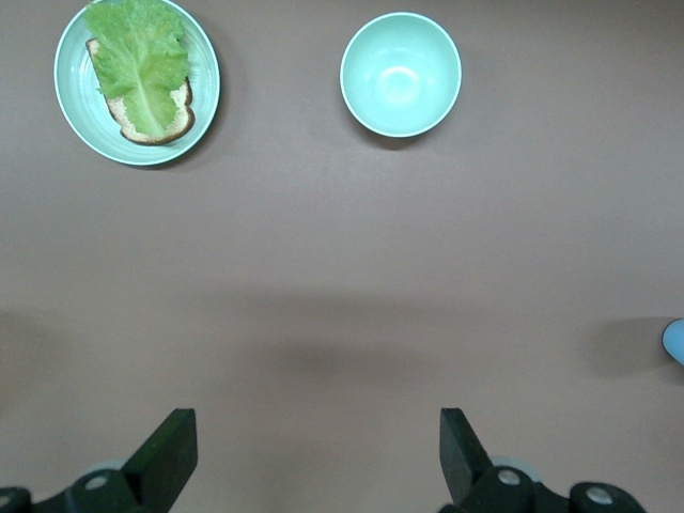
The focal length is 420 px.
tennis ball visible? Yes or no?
no
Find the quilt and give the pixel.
I can't spot any quilt.
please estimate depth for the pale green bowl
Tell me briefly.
0.500m.
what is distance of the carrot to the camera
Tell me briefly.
There isn't a carrot in this view.
